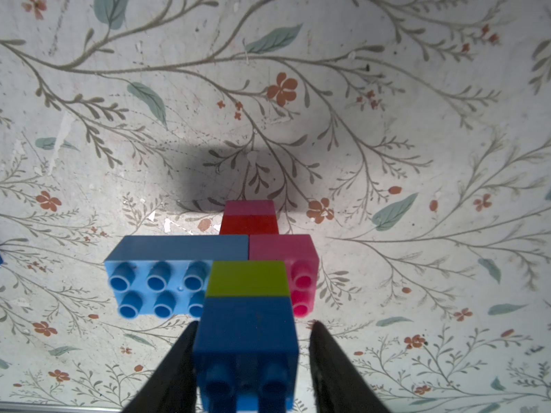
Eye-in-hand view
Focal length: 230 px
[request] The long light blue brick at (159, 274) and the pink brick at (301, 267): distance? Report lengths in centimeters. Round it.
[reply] 6 centimeters.
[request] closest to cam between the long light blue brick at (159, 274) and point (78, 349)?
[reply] The long light blue brick at (159, 274).
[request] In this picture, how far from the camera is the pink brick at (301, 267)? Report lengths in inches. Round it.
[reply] 4 inches.
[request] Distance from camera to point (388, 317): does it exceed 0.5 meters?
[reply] Nope.
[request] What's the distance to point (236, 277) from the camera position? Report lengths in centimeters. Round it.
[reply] 9 centimeters.
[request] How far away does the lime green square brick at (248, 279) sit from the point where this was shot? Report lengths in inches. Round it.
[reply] 4 inches.
